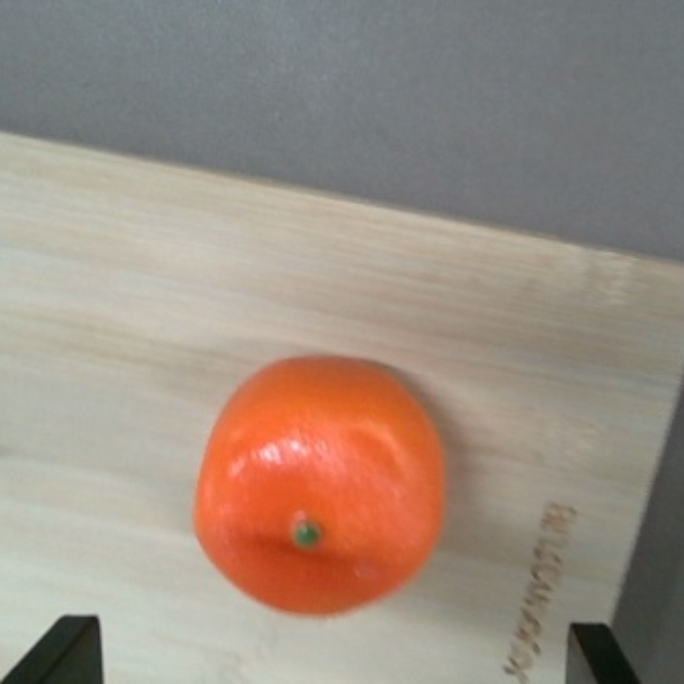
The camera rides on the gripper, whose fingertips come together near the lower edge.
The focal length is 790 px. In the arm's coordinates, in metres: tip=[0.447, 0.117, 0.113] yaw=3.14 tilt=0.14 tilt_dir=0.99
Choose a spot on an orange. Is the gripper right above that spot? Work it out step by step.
Orange: at (322, 481)
Where the gripper would land: (363, 551)
Offset right in the picture ≈ -0.010 m
Offset up in the picture ≈ 0.021 m
Picture right, in the arm's axes = (cos(yaw), sin(yaw)) = (cos(3.14), sin(3.14)) = (-1.000, 0.002)
Picture up, in the arm's axes = (-sin(yaw), cos(yaw)) = (-0.002, -1.000)
Move = offset right × picture right + offset up × picture up = -0.010 × (-1.000, 0.002) + 0.021 × (-0.002, -1.000) = (0.010, -0.021) m
Goal = tip + move = (0.447, 0.117) + (0.010, -0.021) = (0.457, 0.096) m
Length of the move = √(0.010² + (-0.021)²) = 0.023 m
Lined up (within 0.02 m)? 0.023 ≥ 0.02, so no
